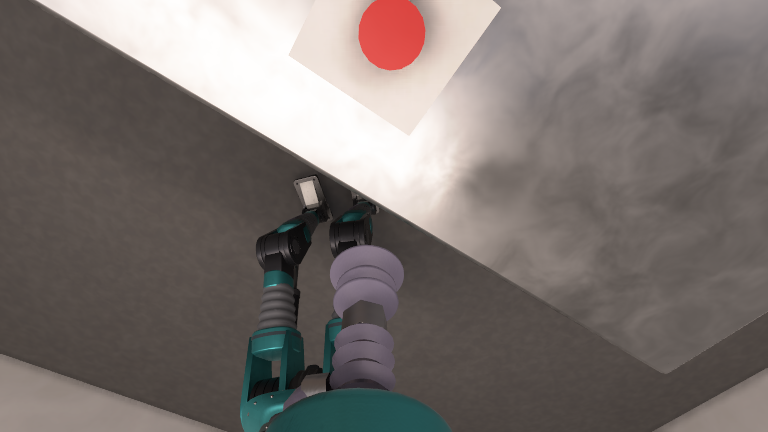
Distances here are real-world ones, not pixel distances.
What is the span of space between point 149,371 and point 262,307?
1.51m

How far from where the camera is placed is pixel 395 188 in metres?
0.38

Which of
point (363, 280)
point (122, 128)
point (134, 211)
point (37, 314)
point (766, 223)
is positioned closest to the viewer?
point (363, 280)

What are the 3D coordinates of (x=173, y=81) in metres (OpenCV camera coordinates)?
(-0.190, -0.121, 0.329)

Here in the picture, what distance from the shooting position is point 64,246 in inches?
59.67

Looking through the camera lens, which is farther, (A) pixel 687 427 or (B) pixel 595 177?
(A) pixel 687 427

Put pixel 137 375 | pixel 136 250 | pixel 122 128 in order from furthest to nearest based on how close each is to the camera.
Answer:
1. pixel 137 375
2. pixel 136 250
3. pixel 122 128

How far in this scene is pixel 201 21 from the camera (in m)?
0.30

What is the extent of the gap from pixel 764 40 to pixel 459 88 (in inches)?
10.12

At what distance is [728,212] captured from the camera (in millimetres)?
391

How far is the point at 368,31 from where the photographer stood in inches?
10.19

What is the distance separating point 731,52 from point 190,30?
0.46 metres

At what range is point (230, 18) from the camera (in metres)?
0.30

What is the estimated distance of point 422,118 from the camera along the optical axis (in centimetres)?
34.4

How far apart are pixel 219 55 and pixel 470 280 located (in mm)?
1436

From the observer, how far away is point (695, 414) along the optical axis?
2.01 meters

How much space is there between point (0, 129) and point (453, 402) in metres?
2.30

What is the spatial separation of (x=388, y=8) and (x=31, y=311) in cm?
226.8

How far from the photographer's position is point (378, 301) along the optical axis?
0.11m

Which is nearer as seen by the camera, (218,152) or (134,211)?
(218,152)

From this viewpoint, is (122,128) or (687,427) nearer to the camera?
(122,128)

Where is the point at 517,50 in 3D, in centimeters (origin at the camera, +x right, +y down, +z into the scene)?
(11.5, -14.3, 31.4)

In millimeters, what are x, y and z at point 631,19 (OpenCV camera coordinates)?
(205, -163, 302)
